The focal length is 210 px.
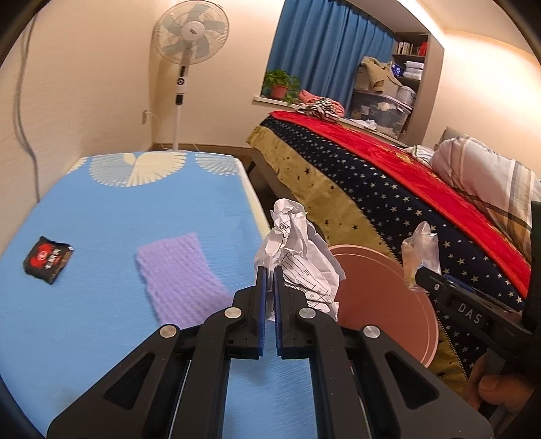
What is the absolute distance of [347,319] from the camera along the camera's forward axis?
41.2 centimetres

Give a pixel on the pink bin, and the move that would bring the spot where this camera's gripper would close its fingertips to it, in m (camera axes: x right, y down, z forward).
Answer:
[382, 297], offset (0.221, 0.116, 0.220)

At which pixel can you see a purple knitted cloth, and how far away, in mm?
(179, 274), 211 mm

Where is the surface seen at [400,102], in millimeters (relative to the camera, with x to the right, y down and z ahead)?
(1492, -1368, 1768)

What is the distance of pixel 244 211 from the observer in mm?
344

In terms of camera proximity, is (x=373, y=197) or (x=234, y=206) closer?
(x=234, y=206)

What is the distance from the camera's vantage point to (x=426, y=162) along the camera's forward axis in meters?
0.887

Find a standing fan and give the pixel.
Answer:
(189, 44)

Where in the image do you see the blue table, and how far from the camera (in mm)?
[101,209], 271 mm

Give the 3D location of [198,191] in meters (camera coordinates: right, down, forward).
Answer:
(-0.136, -0.055, 0.375)

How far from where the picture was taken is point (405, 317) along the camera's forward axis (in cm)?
29.8

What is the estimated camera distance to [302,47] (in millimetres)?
1688

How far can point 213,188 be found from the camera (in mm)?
389

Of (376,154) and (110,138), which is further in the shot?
(110,138)

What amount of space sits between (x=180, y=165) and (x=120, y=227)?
9.48 inches

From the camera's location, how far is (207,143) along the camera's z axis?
1485 mm

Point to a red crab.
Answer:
(44, 256)

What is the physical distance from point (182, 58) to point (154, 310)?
1.342 metres

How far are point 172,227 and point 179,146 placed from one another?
52.20 inches

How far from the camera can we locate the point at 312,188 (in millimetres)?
591

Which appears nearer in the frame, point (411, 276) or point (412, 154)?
point (411, 276)

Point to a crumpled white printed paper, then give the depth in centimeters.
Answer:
(297,256), 13.4 centimeters

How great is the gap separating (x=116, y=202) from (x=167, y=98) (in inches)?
51.00
